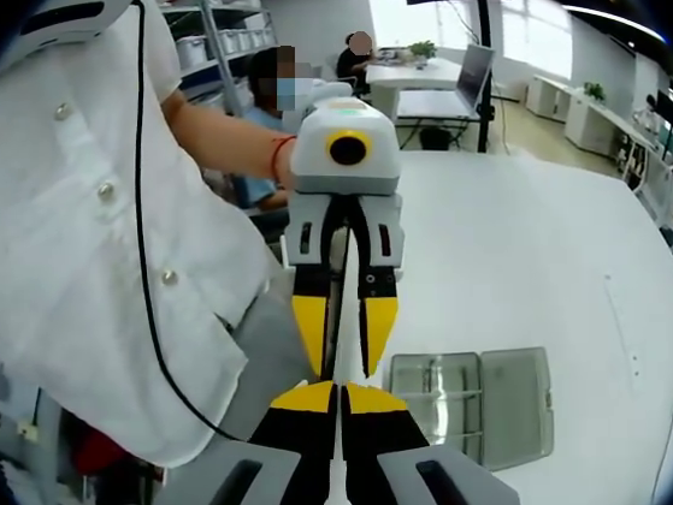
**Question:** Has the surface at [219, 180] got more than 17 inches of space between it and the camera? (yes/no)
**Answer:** yes

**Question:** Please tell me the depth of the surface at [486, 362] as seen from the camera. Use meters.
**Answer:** 0.269 meters

